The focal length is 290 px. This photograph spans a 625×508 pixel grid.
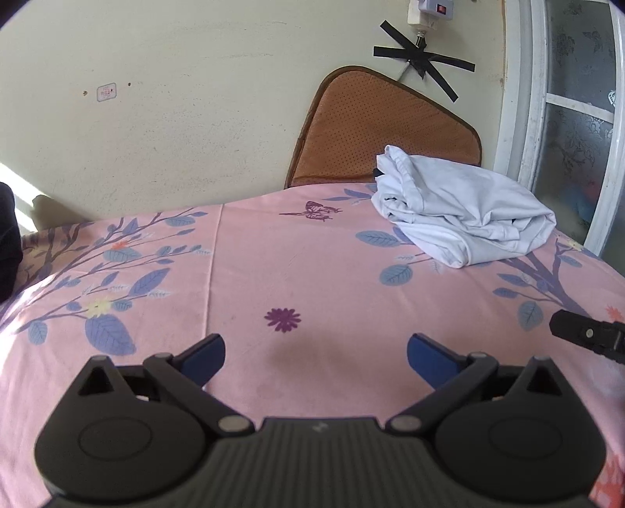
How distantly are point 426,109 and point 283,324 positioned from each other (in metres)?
0.450

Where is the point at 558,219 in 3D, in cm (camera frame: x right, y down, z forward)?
(51.0, -10.2, 46.4)

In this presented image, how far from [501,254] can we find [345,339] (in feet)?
0.734

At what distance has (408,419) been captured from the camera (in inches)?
2.37

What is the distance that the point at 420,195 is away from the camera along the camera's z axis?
30.8 cm

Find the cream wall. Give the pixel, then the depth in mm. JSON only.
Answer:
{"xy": [175, 117], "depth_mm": 349}

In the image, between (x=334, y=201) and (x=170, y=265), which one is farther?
(x=334, y=201)

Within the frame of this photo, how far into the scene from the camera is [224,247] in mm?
315

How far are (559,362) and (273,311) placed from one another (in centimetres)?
24.5

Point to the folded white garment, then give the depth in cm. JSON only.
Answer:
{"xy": [461, 211], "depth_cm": 31.7}

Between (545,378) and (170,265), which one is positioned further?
(170,265)

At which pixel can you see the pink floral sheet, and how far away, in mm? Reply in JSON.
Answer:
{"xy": [312, 266], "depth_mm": 280}

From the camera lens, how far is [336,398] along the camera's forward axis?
16.1 centimetres

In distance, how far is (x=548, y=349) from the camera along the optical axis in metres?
0.184

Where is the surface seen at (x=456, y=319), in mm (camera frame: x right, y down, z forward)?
(113, 43, 221)

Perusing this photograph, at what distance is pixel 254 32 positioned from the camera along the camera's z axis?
12.34 inches

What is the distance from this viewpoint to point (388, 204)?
340mm

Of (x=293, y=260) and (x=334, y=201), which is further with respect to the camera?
(x=334, y=201)

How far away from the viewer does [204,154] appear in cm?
39.5

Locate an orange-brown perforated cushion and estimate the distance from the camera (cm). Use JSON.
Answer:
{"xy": [386, 129], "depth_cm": 44.2}

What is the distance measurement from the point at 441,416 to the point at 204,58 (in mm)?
465
